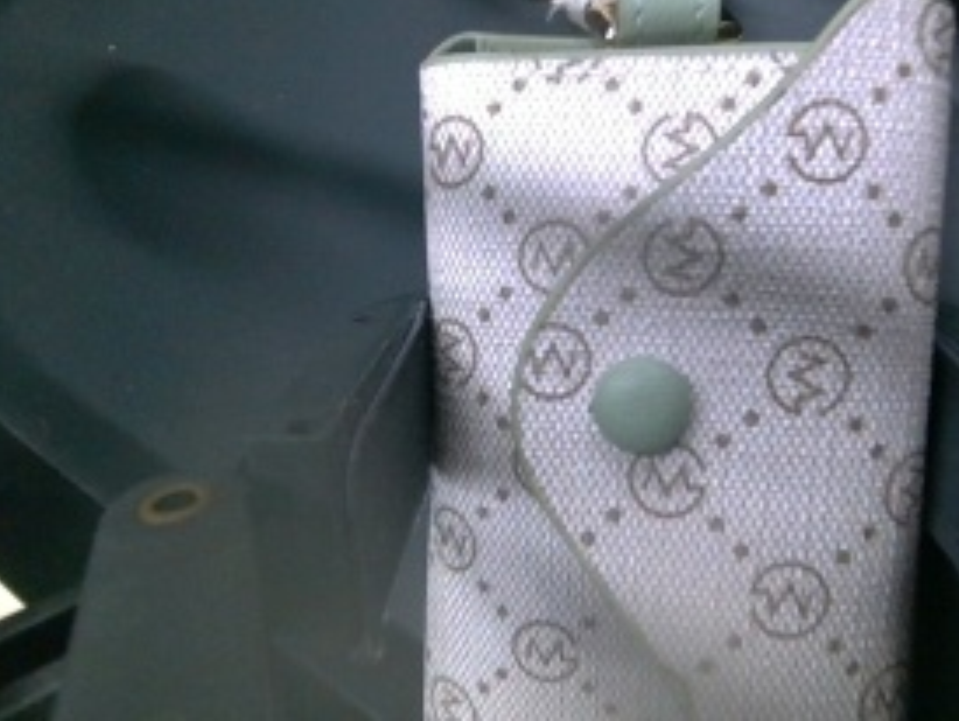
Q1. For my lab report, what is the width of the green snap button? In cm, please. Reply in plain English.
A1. Around 1.0 cm, I'd say.

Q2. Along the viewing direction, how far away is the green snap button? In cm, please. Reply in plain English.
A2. It's about 8.0 cm away.

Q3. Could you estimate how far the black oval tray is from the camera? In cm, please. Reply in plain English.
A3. Approximately 17.8 cm.

